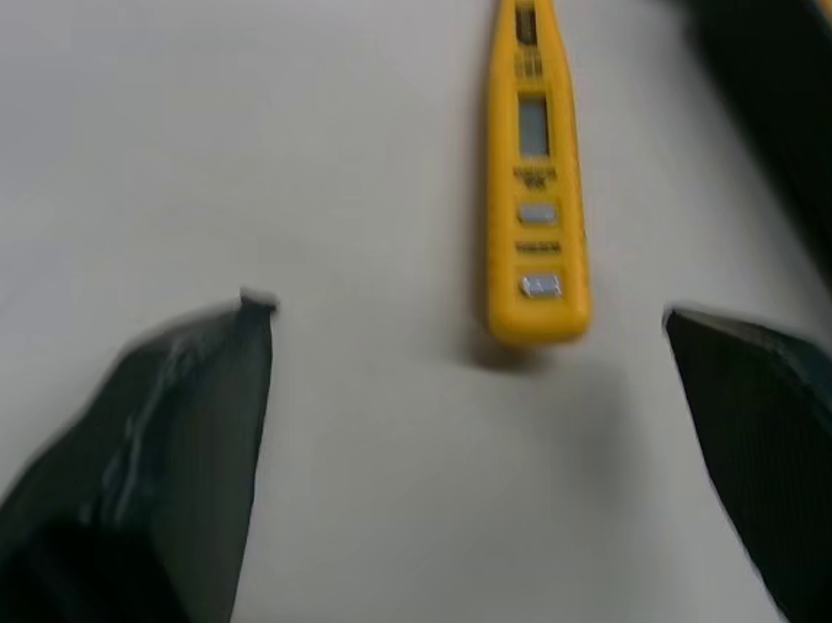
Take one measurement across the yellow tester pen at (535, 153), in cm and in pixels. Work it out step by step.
Actual span ≈ 1.9 cm
Endpoints: (488, 155), (576, 153)
Span in pixels = √((576 - 488)² + (155 - 153)²) = 88 px
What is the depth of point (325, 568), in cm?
8.9
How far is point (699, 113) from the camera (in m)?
0.147
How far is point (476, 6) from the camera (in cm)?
14.1
